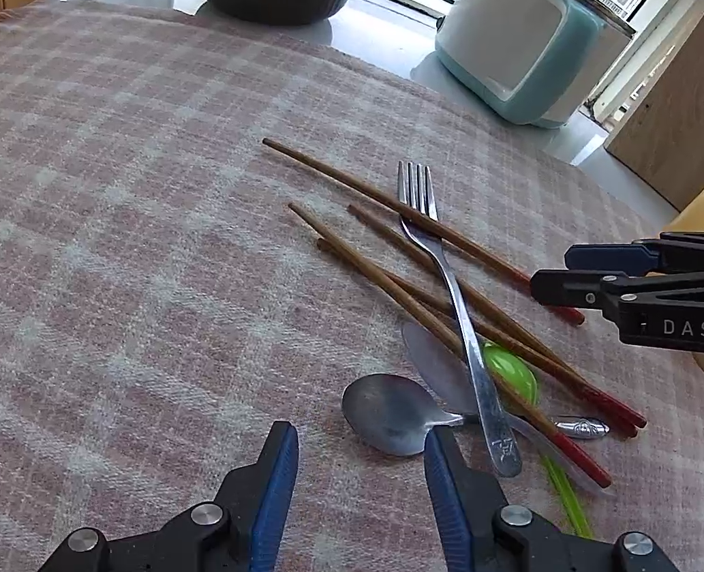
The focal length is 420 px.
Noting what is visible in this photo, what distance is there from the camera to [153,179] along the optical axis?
0.195m

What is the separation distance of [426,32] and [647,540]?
1.717 feet

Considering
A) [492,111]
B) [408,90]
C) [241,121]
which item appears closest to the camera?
[241,121]

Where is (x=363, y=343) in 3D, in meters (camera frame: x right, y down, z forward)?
(0.005, 0.025, 0.185)

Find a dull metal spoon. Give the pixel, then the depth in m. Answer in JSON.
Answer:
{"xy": [391, 412], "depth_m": 0.166}

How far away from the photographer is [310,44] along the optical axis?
317 millimetres

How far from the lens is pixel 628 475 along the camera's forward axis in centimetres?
19.4

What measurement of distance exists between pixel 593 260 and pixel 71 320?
0.890 feet

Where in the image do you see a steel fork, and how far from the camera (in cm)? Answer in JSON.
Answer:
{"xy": [465, 311], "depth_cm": 19.7}

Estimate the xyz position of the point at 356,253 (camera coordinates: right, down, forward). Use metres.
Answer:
(0.002, -0.015, 0.201)

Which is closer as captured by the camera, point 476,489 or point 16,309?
point 476,489

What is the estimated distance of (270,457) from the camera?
0.094 m

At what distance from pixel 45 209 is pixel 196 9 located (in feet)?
0.883

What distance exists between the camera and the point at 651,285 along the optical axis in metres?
0.145

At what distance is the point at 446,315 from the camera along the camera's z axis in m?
0.203

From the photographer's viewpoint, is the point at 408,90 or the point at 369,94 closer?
the point at 369,94

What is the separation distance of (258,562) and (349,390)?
0.102 m

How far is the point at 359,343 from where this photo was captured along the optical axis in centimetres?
18.4

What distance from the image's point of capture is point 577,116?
1.525ft
